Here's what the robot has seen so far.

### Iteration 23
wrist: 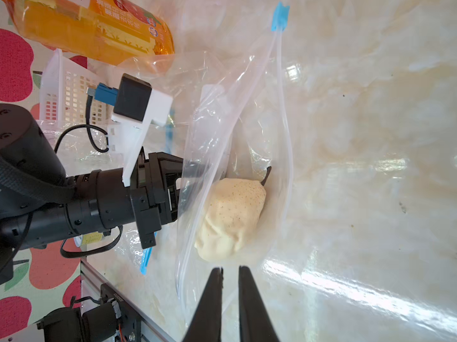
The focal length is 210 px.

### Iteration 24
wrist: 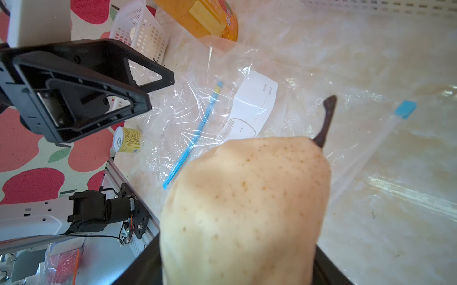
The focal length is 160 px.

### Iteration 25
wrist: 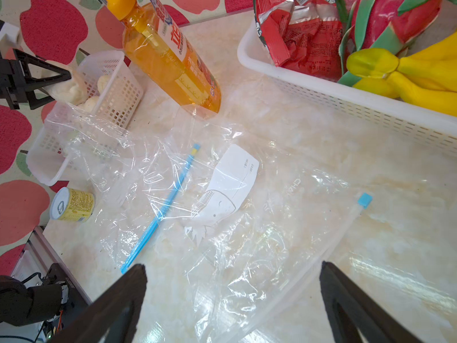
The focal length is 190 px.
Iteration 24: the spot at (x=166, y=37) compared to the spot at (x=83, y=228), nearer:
the spot at (x=83, y=228)
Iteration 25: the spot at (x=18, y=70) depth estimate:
12.5 inches
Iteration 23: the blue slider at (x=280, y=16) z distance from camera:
8.2 inches
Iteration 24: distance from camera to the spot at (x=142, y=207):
17.8 inches
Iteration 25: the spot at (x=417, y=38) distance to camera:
9.0 inches
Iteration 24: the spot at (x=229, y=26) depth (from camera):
12.5 inches
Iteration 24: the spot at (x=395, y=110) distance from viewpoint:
7.1 inches
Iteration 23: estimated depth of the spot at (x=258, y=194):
8.1 inches
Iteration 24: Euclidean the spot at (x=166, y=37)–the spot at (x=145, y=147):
13.3 inches
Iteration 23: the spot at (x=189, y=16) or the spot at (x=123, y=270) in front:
the spot at (x=189, y=16)
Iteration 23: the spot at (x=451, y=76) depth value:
5.4 inches
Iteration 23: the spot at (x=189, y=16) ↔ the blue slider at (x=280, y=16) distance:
6.6 inches
